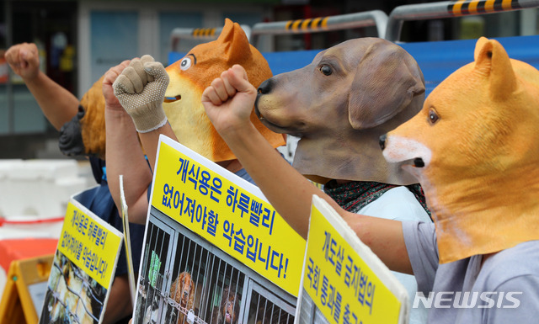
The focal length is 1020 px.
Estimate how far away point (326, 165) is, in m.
1.878
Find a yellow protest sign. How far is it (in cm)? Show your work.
Pixel: (226, 215)
Edges: (157, 159), (301, 273)
Size in pixels = sqrt((301 - 157)^2 + (273 - 159)^2) = 184 px
Physical size ≈ 32.7 cm
Depth = focal length * physical size / size in pixels = 1020 * 32.7 / 184 = 181.3 cm
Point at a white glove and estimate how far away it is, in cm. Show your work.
Pixel: (143, 92)
Edges: (140, 58), (147, 131)
Size in pixels = sqrt((147 - 140)^2 + (131 - 58)^2) = 73 px
Physical size ≈ 14.8 cm
Depth = focal length * physical size / size in pixels = 1020 * 14.8 / 73 = 206.8 cm
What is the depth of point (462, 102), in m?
1.519
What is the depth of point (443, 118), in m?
1.537
